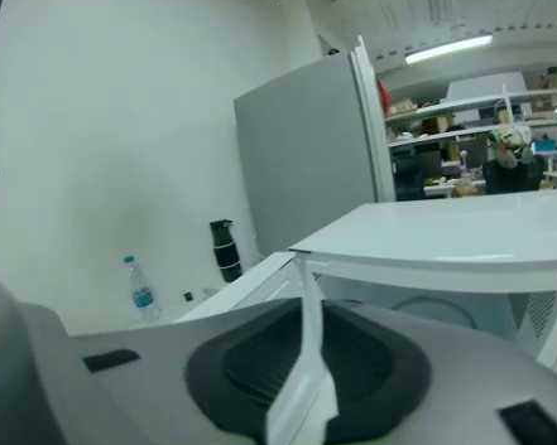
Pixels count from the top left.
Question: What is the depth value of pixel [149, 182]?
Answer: approximately 61.6 cm

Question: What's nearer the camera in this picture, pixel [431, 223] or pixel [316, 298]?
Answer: pixel [431, 223]

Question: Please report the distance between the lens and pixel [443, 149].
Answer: approximately 213.0 cm

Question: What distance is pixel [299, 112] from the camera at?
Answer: approximately 56.9 cm

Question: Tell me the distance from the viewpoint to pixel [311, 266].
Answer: approximately 23.8 cm

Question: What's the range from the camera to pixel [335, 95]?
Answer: approximately 48.9 cm

